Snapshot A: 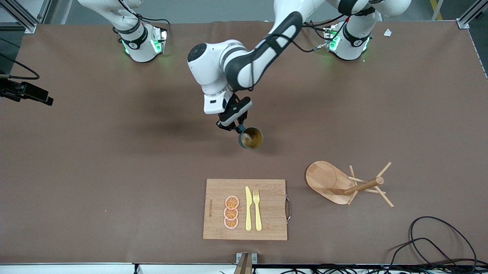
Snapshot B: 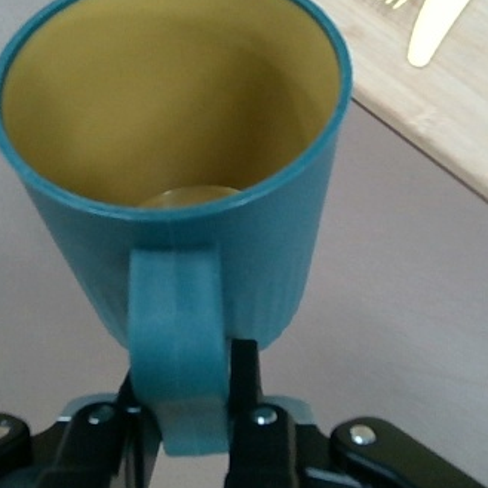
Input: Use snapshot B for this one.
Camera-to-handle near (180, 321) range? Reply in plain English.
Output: The scene depth at the handle near (180, 321) is 10.8 cm.
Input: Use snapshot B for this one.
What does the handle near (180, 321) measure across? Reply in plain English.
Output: From the image, the width of the handle near (180, 321) is estimated at 1.8 cm.
